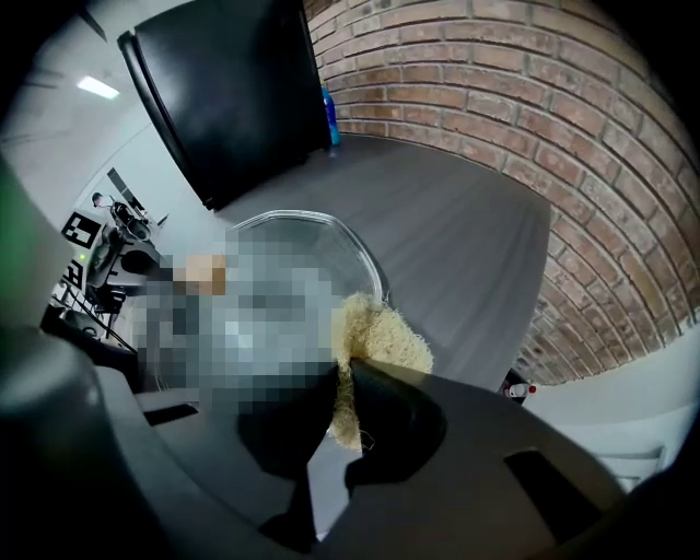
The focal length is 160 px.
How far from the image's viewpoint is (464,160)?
314 millimetres

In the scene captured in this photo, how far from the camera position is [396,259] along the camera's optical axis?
0.17 meters

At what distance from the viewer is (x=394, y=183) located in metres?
0.26

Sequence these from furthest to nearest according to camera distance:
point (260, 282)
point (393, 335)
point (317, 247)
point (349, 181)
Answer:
point (349, 181), point (317, 247), point (260, 282), point (393, 335)

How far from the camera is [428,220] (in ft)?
0.65

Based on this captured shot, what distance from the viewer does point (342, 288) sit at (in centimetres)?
15.9

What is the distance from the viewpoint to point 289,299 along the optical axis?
6.23 inches

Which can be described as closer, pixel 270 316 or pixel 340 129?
pixel 270 316

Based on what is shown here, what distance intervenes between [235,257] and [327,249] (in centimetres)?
13.8

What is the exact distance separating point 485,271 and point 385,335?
0.436 ft

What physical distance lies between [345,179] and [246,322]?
0.29 m

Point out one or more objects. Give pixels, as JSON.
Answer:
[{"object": "blue bottle", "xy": [329, 115]}]

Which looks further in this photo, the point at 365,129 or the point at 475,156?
the point at 365,129

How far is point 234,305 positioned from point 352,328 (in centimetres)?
13.8

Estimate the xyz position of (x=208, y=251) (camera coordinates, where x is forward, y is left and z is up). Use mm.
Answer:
(238, 249, 46)

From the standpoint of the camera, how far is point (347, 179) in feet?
0.96

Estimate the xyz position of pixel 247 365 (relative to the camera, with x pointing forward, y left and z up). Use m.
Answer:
(0.131, 0.097, -0.085)

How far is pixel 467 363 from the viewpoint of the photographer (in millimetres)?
106
